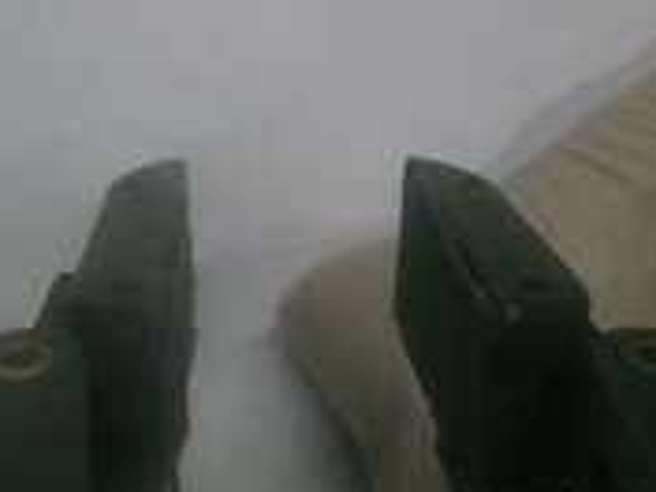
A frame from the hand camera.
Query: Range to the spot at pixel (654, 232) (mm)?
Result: about 178 mm
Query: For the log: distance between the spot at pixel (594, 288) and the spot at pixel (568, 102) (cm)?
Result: about 5.0 cm
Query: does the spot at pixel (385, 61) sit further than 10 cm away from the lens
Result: yes
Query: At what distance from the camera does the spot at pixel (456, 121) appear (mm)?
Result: about 171 mm
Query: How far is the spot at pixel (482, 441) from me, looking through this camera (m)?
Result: about 0.081 m
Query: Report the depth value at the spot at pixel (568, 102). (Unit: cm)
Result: about 19.0 cm
